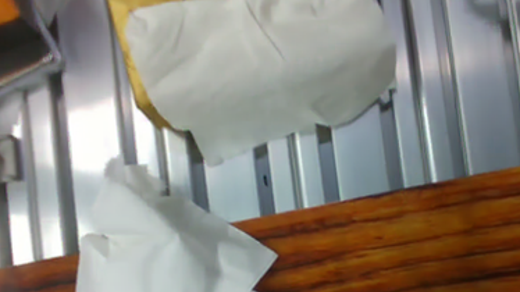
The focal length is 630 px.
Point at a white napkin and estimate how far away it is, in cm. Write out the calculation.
Position in the image: (264, 60)
Edges: (149, 96), (384, 20)
Apparent size = sqrt((384 - 149)^2 + (96 - 20)^2) = 247 px
Actual size ≈ 12.8 cm
Depth = focal length * actual size / apparent size = 630 * 12.8 / 247 = 32.6 cm
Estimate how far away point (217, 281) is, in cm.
36.0
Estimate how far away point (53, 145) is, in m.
0.380
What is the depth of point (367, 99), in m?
0.370
